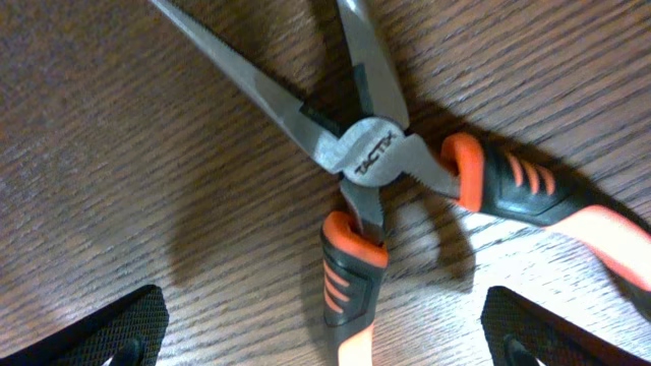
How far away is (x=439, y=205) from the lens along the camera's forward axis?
0.09 m

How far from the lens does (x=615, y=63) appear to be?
0.08 metres

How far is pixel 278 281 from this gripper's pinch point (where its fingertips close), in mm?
16

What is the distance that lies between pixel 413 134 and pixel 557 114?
45 mm

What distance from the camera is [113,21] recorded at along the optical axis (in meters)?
0.08

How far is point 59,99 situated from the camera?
83 mm

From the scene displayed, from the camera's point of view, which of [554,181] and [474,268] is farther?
[474,268]

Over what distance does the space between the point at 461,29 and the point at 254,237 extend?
3.03 inches

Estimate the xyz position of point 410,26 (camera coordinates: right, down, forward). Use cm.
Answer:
(2.1, -3.7, 7.8)

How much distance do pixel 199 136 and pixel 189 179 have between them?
1.3cm

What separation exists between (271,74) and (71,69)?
0.05 m

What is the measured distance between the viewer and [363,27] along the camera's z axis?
6.7 cm

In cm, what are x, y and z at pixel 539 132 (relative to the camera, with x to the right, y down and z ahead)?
(5.8, -1.3, 8.7)

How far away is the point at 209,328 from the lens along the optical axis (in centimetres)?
10.8

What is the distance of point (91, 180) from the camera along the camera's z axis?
0.295 ft

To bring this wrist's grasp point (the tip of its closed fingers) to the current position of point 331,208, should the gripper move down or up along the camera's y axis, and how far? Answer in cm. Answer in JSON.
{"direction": "up", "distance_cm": 2.7}

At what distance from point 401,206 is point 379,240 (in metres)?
0.02

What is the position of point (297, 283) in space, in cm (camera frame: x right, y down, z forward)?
(-0.8, 3.1, 10.2)

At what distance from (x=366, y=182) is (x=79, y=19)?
0.253 feet

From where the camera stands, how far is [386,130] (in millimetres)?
72

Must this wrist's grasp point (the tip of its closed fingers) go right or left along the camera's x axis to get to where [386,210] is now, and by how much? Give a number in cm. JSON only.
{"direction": "right", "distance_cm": 1.8}

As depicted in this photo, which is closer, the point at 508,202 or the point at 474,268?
the point at 508,202

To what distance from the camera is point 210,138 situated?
0.284ft

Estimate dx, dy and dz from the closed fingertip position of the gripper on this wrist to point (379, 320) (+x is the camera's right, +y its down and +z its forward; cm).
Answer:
(1.9, 1.1, 1.3)
